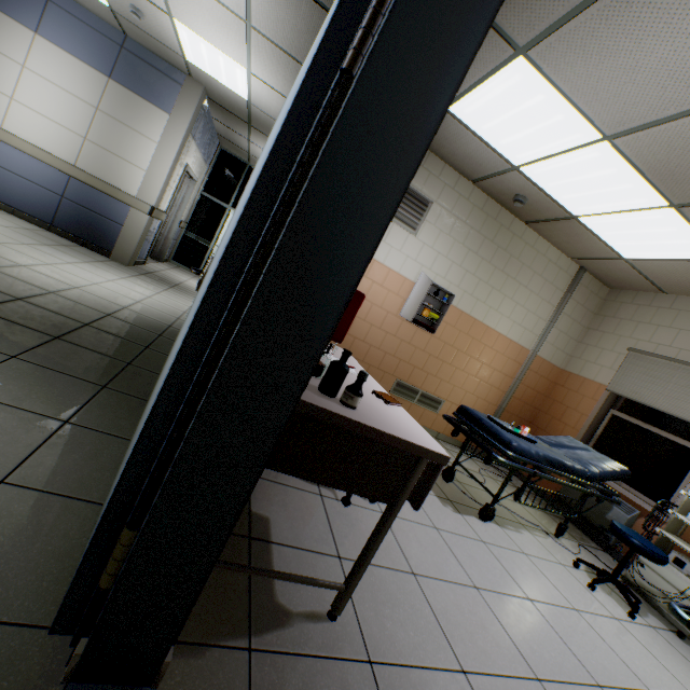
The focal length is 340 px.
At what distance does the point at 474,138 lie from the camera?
354cm

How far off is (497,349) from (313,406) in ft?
15.4

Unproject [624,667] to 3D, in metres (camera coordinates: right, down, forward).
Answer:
(1.73, 1.99, 2.13)

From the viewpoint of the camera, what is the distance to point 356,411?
1.31 meters

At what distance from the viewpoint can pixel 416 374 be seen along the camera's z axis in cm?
493

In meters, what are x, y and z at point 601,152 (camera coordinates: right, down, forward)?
(2.15, -1.61, 2.89)

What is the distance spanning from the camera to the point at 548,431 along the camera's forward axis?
536 cm

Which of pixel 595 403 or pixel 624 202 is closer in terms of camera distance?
pixel 624 202

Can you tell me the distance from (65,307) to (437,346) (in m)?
4.25

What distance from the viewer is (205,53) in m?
4.63

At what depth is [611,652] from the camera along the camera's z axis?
2215 mm

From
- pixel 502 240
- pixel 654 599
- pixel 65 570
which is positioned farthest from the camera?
pixel 502 240

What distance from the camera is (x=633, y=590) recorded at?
3395mm

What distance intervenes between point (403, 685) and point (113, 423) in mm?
1871

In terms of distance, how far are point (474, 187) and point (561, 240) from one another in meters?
1.44

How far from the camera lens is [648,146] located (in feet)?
8.55

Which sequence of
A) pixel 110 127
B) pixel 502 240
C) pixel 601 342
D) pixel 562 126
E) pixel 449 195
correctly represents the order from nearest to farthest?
pixel 562 126 → pixel 449 195 → pixel 502 240 → pixel 601 342 → pixel 110 127

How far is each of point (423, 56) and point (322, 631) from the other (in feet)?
6.19

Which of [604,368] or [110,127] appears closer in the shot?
[604,368]

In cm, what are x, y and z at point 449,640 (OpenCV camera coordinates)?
(50, 142, 165)

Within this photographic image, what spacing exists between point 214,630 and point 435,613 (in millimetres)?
1157

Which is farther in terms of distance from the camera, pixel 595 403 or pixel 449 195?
pixel 595 403

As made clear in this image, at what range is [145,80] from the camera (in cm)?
552
